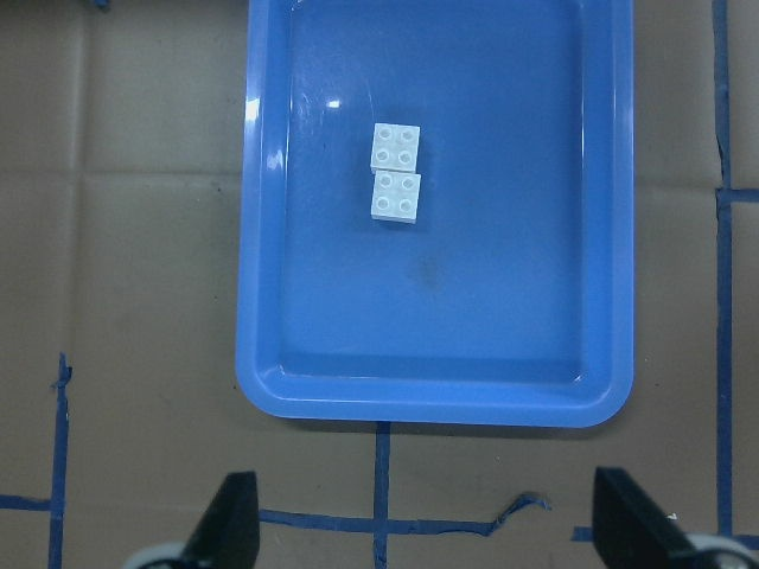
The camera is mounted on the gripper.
How much is the width of the white block at pixel [396, 189]?
Answer: 31 mm
distance from camera to the white block at pixel [396, 189]?
Answer: 385 mm
